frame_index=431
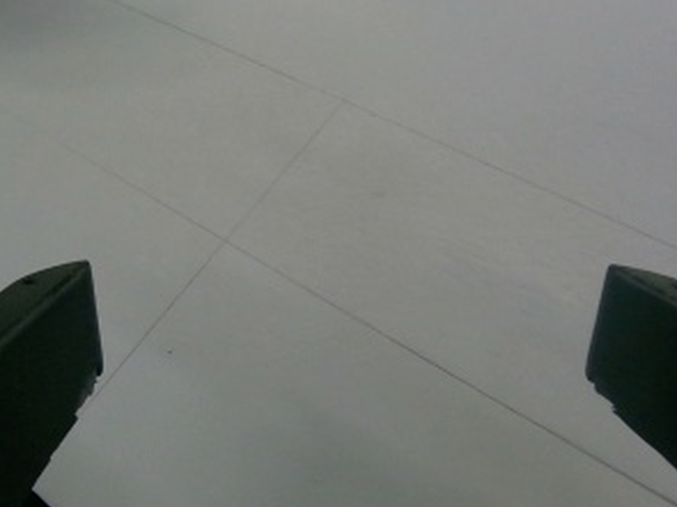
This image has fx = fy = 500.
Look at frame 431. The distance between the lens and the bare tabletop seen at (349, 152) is 22.6 centimetres.
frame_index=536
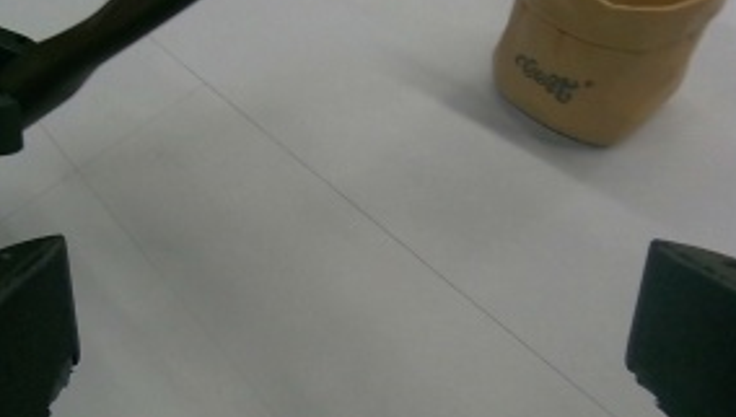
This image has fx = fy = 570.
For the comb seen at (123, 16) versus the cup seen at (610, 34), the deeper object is the cup.
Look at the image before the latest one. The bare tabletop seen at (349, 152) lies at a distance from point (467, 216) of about 5.8 centimetres.
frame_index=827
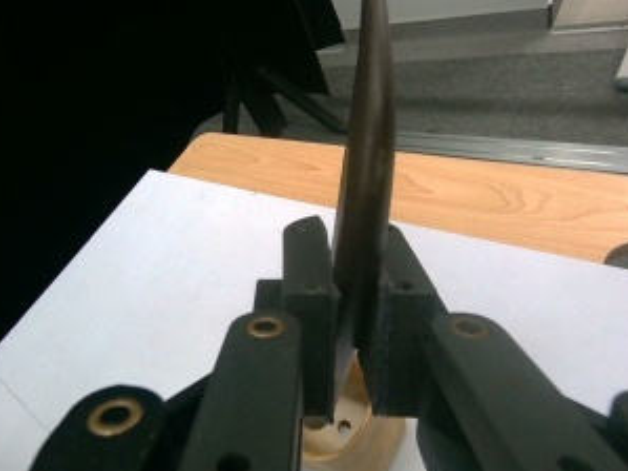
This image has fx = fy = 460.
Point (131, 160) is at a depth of 123.5 centimetres.
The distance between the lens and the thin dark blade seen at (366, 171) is 7.8 centimetres.
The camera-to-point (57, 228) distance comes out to 109.4 centimetres.
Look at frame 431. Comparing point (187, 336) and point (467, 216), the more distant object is point (467, 216).
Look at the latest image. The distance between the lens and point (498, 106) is 136.8 centimetres.
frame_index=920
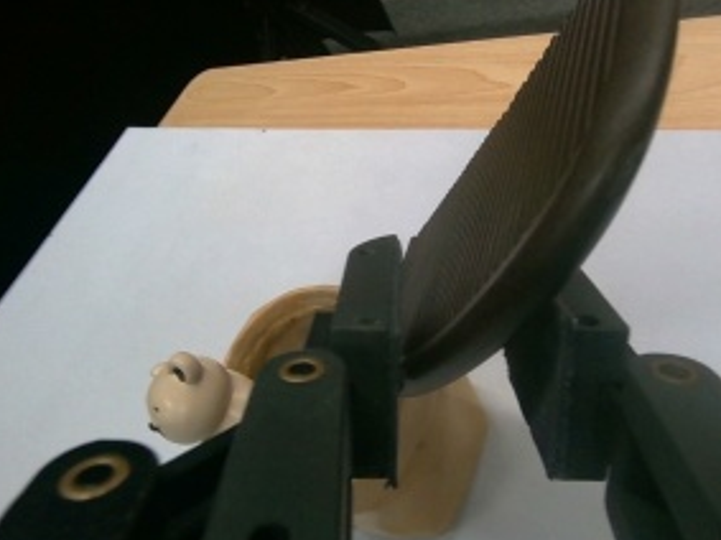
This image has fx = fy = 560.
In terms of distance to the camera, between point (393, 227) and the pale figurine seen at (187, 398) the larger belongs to point (393, 227).
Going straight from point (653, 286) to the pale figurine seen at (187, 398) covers 17.4 centimetres.
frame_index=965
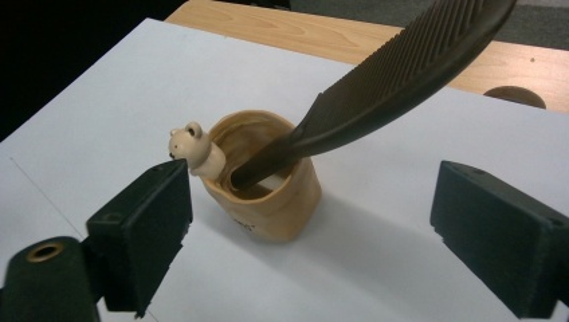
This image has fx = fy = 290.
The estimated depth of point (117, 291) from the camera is 6.5 centimetres.
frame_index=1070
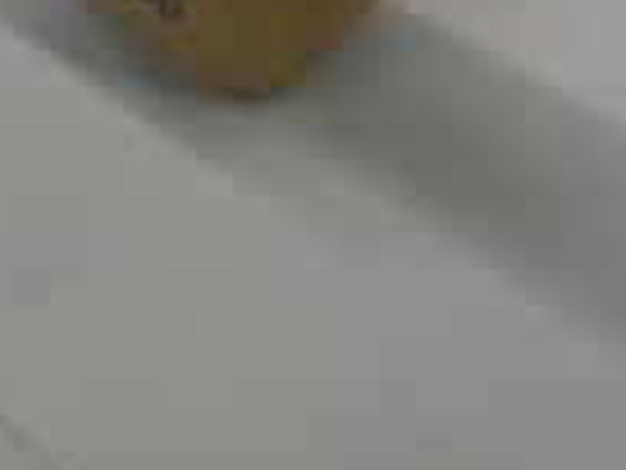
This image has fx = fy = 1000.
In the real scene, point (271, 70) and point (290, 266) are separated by 4.9 centimetres, point to point.
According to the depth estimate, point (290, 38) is 23.9 centimetres from the camera.
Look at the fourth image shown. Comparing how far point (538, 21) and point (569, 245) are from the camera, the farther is point (538, 21).
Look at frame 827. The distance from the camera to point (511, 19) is 158.5 centimetres.
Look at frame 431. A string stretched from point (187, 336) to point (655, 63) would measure 25.7 centimetres.
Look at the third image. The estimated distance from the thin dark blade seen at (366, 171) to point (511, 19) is 180.3 centimetres.
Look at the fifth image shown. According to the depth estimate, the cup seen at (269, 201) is 16.9 centimetres from the camera.
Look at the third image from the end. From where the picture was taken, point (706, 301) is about 19.7 centimetres away.
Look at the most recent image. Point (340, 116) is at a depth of 25.9 centimetres.
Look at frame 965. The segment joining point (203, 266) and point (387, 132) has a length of 19.4 centimetres.
